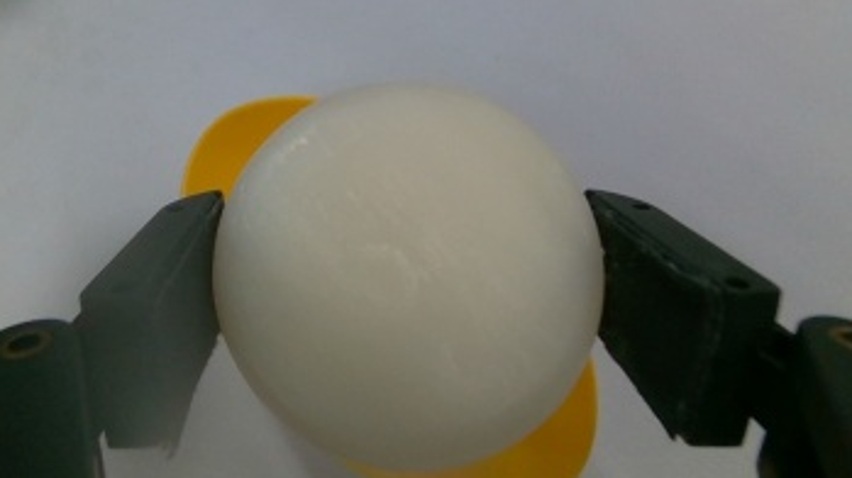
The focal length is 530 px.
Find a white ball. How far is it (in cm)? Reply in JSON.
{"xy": [408, 271], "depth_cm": 7.5}
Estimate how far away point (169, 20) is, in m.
0.250
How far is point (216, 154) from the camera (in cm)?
15.9
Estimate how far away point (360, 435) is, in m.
0.076
